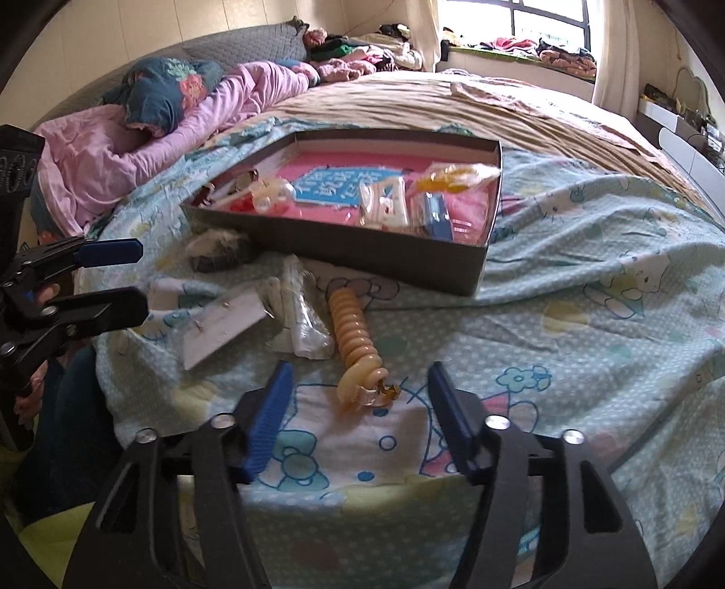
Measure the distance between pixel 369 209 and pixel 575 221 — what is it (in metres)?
0.19

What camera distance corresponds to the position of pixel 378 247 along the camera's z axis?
165 millimetres

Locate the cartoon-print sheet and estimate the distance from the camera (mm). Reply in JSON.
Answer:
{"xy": [567, 317], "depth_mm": 139}

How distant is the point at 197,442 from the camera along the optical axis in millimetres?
62

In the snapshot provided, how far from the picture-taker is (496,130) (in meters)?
0.40

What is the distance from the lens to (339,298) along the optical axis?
0.16 metres

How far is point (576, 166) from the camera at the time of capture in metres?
0.27

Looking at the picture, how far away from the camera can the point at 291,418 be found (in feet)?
0.41

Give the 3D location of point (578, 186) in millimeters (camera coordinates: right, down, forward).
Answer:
(238, -122, 213)

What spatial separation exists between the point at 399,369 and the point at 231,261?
15.8 centimetres

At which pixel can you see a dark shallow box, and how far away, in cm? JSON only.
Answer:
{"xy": [363, 254], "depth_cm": 17.5}

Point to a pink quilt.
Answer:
(113,150)

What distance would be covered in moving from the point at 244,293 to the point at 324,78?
5.318 feet

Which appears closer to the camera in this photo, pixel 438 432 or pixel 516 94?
pixel 438 432

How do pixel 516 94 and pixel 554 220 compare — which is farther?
pixel 516 94

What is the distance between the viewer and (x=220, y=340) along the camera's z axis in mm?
147

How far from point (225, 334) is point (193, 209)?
16.1cm

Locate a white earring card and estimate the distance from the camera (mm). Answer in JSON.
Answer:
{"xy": [227, 326], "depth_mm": 153}

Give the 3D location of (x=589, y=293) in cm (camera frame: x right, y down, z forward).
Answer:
(16.3, -0.4, 14.7)

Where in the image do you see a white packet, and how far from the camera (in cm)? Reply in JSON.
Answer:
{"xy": [299, 317], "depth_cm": 14.4}

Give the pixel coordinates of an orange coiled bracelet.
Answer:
[354,326]

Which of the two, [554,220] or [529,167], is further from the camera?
[529,167]

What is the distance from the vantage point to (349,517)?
3.15 inches
